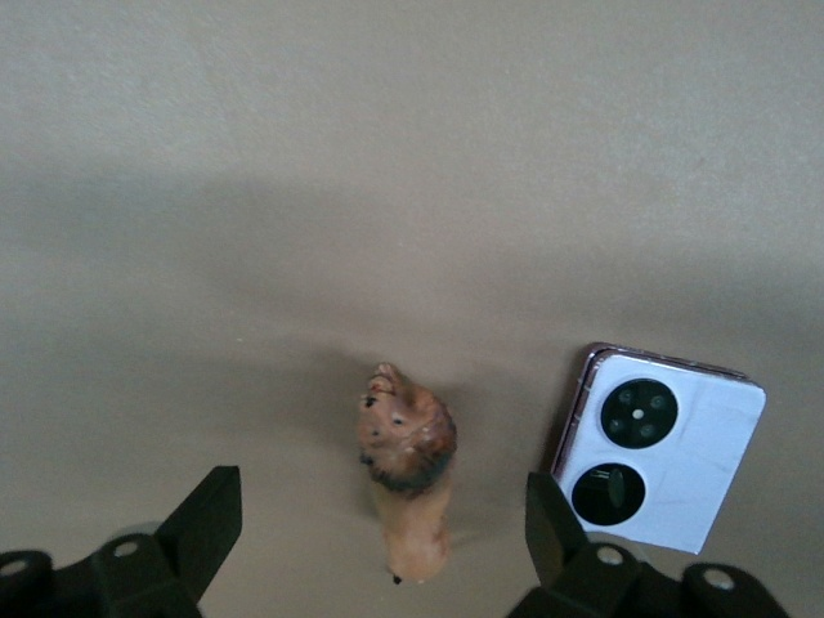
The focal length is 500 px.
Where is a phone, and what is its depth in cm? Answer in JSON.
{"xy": [659, 428], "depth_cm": 20.3}
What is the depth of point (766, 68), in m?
0.184
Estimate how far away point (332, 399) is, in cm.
22.2
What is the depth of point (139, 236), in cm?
20.6
